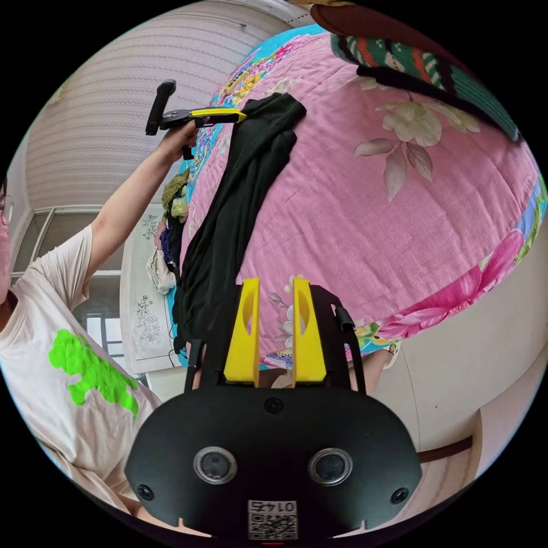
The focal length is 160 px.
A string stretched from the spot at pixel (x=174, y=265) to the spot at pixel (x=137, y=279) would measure 74.6 centimetres.
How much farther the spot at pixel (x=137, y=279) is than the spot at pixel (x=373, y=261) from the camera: 128.2 centimetres.
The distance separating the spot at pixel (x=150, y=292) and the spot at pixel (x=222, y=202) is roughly 168.3 centimetres.
